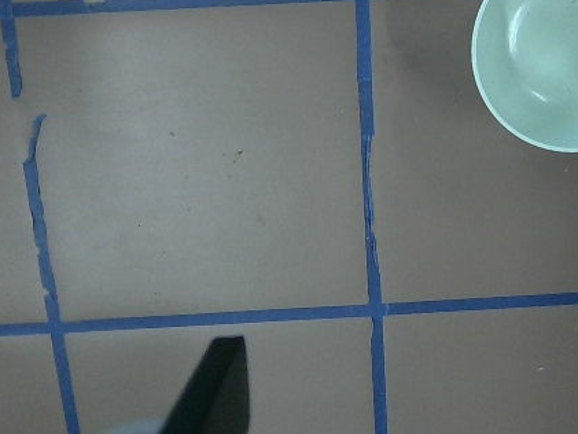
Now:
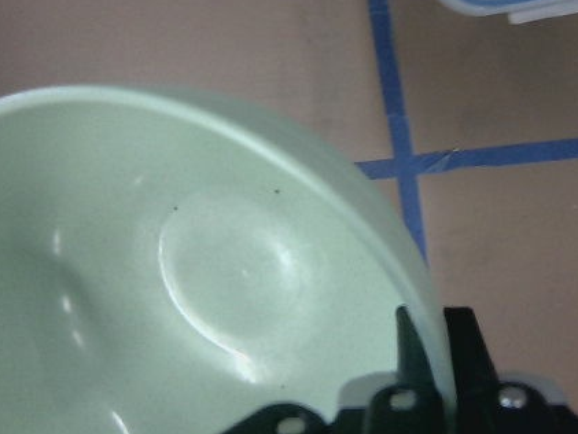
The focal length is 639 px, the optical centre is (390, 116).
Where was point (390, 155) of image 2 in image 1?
out of view
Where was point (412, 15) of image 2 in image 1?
out of view
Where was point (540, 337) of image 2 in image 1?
[447, 125]
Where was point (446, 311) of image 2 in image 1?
on the gripper
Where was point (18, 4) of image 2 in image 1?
out of view
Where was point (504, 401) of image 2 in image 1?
on the gripper
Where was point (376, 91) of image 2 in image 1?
out of view
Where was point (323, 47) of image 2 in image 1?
out of view
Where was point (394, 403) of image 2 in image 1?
on the gripper
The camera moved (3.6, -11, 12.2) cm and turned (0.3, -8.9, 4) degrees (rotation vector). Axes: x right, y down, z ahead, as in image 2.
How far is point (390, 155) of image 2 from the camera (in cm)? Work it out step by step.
Match in image 1: out of view, so can't triangulate
Depth: about 31.8 cm
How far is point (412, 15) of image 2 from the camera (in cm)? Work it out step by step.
Match in image 1: out of view, so can't triangulate
Depth: about 30.3 cm
